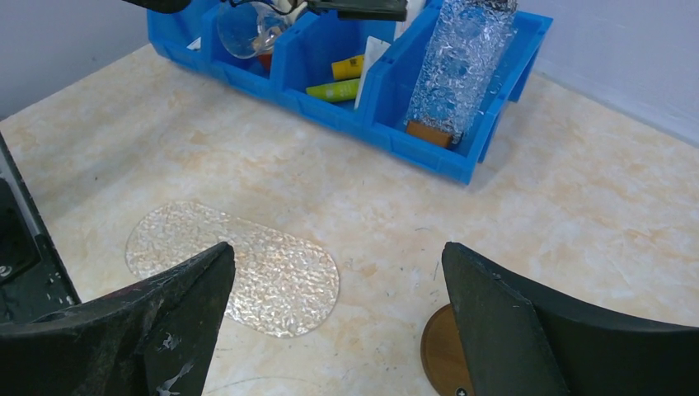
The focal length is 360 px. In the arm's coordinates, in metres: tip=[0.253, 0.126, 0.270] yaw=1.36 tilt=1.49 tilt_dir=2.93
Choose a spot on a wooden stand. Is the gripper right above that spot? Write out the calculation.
Wooden stand: pixel (445, 367)
Where the gripper would land: (362, 368)
Error right in the image ≈ 0.078 m
Error up in the image ≈ -0.006 m
Image right, in the arm's axes = (cos(yaw), sin(yaw)) = (cos(1.36), sin(1.36)) = (0.209, 0.978)
Image up, in the arm's axes = (-sin(yaw), cos(yaw)) = (-0.978, 0.209)
Move = error right · image right + error up · image up = 0.078 · (0.209, 0.978) + (-0.006) · (-0.978, 0.209) = (0.022, 0.075) m
Target = tip + move = (0.253, 0.126) + (0.022, 0.075) = (0.275, 0.201) m
Distance to move = √(0.022² + 0.075²) = 0.078 m
Lined up (within 0.02 m)? 0.078 ≥ 0.02, so no
